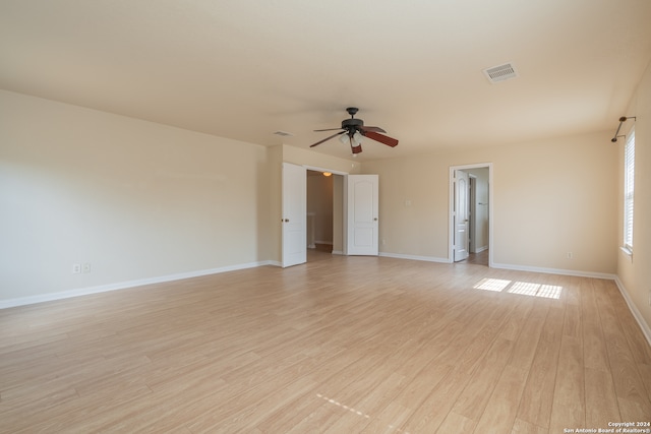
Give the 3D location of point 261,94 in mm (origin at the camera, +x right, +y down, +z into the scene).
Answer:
(-749, -1450, 3514)

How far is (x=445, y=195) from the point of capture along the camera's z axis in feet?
22.3

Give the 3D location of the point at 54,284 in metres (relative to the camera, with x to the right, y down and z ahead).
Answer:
(-3.54, 0.88, 3.90)

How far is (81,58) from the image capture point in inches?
108

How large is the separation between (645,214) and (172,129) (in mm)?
6201

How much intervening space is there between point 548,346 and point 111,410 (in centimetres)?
324

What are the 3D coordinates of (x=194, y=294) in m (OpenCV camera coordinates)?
(-1.83, 1.08, 4.17)

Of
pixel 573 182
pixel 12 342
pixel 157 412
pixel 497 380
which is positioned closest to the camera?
pixel 157 412

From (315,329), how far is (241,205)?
12.3 feet

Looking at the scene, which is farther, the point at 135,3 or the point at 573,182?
the point at 573,182

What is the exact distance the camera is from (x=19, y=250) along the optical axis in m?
3.64

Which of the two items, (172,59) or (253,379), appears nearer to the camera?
(253,379)

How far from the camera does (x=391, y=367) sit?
2189mm

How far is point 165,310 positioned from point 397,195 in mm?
5736

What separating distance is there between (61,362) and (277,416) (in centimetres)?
187

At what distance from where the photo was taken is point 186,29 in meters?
2.31

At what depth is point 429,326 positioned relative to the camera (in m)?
2.98

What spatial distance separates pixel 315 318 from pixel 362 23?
2.74 m

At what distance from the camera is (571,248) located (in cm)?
535

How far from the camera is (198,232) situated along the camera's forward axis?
5371 millimetres

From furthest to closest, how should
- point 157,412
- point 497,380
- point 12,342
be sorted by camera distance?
point 12,342
point 497,380
point 157,412

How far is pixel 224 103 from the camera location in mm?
3830

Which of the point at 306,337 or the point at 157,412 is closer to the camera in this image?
the point at 157,412
